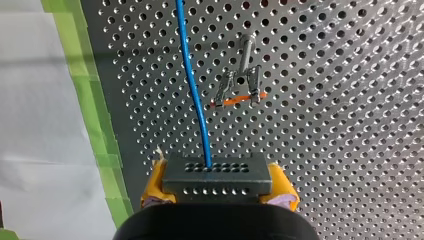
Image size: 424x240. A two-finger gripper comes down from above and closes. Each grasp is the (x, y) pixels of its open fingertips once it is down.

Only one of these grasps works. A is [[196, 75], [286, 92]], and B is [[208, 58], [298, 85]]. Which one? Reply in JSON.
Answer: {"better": "A", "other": "slips"}

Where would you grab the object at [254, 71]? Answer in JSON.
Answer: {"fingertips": [[217, 53], [262, 112]]}

